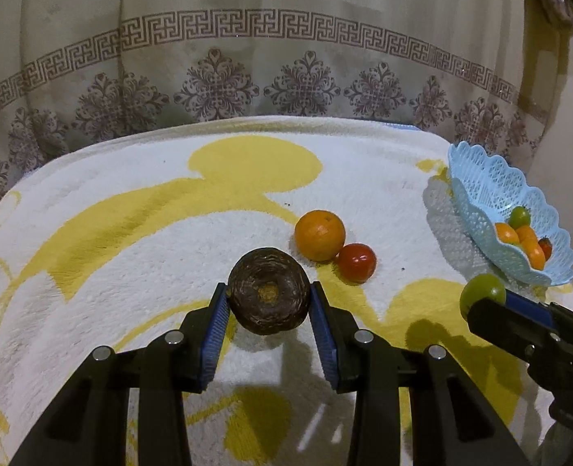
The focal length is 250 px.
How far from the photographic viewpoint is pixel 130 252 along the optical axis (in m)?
0.170

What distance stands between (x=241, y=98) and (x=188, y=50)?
0.125 meters

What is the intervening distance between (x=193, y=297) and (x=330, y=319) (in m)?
0.103

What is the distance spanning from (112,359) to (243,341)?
9.1cm

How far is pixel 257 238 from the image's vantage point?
7.74 inches

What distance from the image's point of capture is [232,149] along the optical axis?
29.3 cm

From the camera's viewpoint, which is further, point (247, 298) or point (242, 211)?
point (242, 211)

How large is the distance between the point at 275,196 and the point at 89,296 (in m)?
0.182

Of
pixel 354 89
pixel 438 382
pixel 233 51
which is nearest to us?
pixel 438 382

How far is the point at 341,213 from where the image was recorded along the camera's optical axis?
0.225 m

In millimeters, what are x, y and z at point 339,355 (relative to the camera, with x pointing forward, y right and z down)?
(73, 18, 39)

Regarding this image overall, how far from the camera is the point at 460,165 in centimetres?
24.8

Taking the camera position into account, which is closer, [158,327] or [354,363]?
[354,363]

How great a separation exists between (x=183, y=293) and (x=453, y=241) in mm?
242

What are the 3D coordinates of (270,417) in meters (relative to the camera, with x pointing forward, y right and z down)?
(0.111, -0.007, 0.102)

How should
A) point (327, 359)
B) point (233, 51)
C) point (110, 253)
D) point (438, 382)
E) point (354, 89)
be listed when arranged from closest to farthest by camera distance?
point (438, 382) → point (327, 359) → point (110, 253) → point (233, 51) → point (354, 89)

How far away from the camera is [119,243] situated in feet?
0.565

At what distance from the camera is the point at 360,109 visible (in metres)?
0.446

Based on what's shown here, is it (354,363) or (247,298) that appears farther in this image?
(247,298)

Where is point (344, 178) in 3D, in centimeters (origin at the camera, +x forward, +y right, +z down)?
(26.6, 6.4, -5.9)

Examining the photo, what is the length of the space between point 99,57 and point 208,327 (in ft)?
1.378

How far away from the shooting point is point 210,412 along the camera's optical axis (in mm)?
109

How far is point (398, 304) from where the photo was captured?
167 mm
